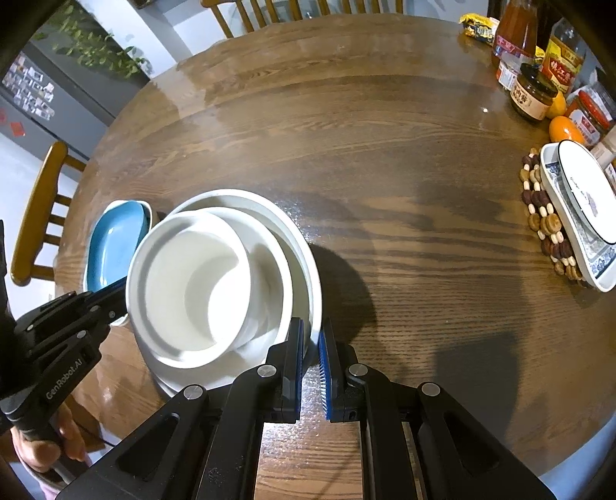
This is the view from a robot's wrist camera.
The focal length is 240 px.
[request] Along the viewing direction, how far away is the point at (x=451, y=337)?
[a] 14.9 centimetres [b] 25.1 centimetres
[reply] a
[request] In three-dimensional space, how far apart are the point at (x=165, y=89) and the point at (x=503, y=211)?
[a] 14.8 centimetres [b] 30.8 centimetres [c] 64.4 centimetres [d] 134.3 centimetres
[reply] c
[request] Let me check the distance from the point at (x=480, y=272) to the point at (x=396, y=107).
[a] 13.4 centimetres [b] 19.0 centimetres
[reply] b
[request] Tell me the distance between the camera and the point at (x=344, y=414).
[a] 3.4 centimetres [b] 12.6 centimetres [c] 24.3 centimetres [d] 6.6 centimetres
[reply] d
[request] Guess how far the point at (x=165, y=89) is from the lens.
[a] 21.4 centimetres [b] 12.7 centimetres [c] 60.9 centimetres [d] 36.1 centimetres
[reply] d
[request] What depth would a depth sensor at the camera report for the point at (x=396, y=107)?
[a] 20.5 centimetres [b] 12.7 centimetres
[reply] a
